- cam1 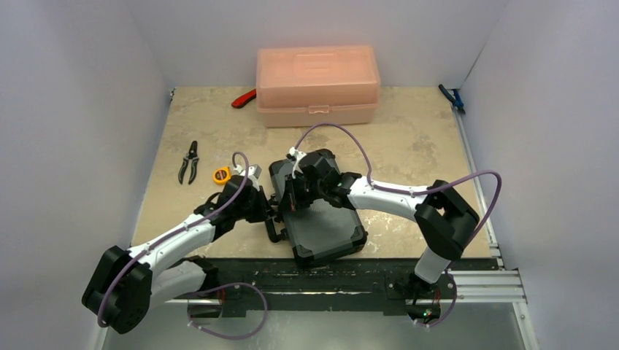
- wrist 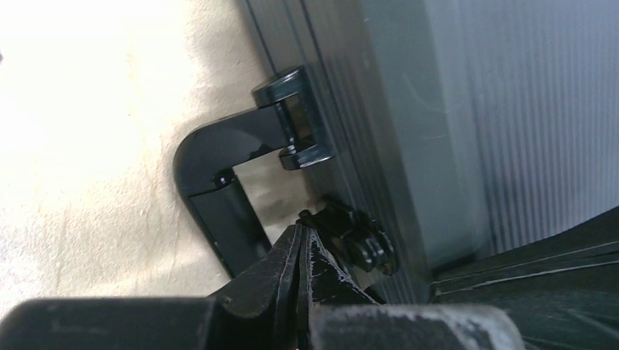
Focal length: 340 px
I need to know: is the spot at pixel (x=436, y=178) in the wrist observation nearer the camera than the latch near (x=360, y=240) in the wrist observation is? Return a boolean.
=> true
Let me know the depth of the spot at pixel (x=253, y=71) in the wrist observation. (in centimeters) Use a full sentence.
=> The estimated depth of the spot at pixel (x=253, y=71) in the wrist observation from the camera is 16.5 cm.
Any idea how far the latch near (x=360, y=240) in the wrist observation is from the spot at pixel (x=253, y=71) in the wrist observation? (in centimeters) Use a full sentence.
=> The real-world distance between the latch near (x=360, y=240) in the wrist observation and the spot at pixel (x=253, y=71) in the wrist observation is approximately 9.4 cm.
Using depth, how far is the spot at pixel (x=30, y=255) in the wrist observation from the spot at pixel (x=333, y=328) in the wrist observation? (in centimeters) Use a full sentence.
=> The spot at pixel (x=30, y=255) in the wrist observation and the spot at pixel (x=333, y=328) in the wrist observation are 15.5 cm apart.
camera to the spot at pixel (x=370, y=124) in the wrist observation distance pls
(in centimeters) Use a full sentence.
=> The spot at pixel (x=370, y=124) in the wrist observation lies at roughly 10.5 cm from the camera.
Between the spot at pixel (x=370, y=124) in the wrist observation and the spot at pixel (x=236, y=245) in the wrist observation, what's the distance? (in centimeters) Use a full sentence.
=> The 3D distance between the spot at pixel (x=370, y=124) in the wrist observation and the spot at pixel (x=236, y=245) in the wrist observation comes to 8.9 cm.
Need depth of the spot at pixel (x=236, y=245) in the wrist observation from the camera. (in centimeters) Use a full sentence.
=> The camera is separated from the spot at pixel (x=236, y=245) in the wrist observation by 15.9 cm.
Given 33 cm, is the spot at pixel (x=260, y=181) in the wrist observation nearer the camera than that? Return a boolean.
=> true
